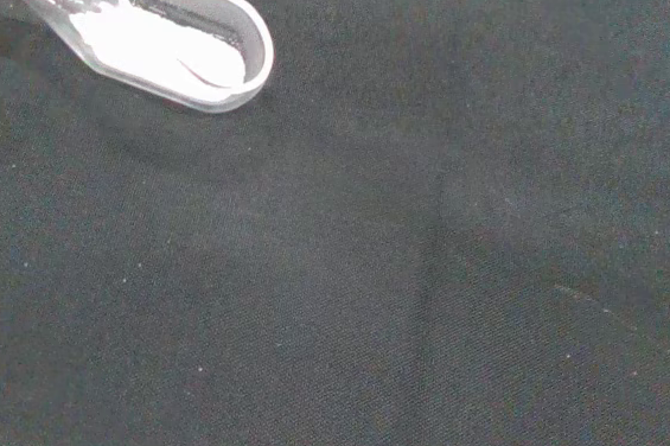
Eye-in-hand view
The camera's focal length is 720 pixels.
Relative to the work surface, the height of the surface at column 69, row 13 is 0.016 m.
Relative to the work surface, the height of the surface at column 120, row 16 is 0.016 m.
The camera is 0.187 m above the work surface.
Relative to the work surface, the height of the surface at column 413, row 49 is 0.000 m.
